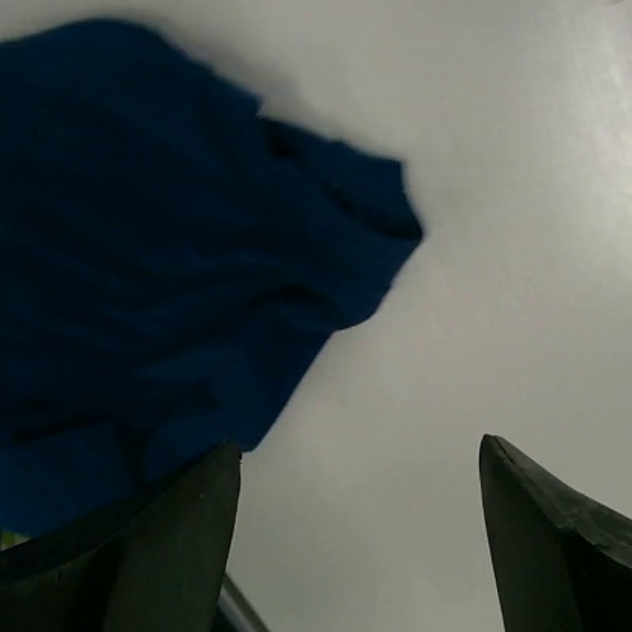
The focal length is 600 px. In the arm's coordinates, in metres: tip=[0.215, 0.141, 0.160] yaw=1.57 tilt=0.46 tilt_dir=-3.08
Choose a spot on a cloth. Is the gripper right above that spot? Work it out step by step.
Cloth: at (115, 306)
Where the gripper would land: (377, 295)
Offset right in the picture ≈ -0.122 m
Offset up in the picture ≈ -0.005 m
Picture right, in the arm's axes = (cos(yaw), sin(yaw)) = (cos(1.57), sin(1.57)) = (0.001, 1.000)
Picture up, in the arm's axes = (-sin(yaw), cos(yaw)) = (-1.000, 0.001)
Move = offset right * picture right + offset up * picture up = -0.122 * (0.001, 1.000) + (-0.005) * (-1.000, 0.001) = (0.005, -0.122) m
Target = tip + move = (0.215, 0.141) + (0.005, -0.122) = (0.220, 0.019) m
Distance to move = sqrt(0.005^2 + (-0.122)^2) = 0.122 m
Lined up (within 0.02 m)? 0.122 >= 0.02, so no
